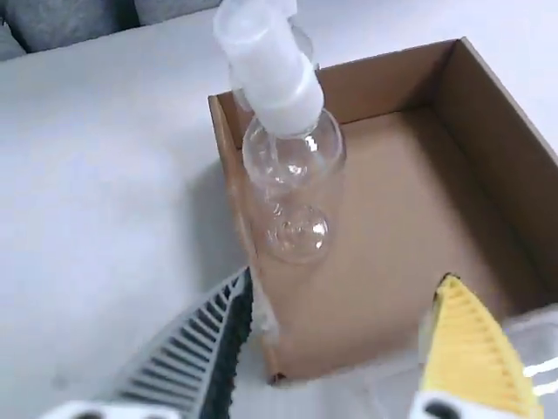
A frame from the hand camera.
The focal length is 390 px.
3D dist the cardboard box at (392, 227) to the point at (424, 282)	0.036 metres
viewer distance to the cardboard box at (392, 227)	0.231 metres
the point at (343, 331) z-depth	0.205 metres
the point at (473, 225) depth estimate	0.229 metres
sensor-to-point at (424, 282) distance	0.214 metres
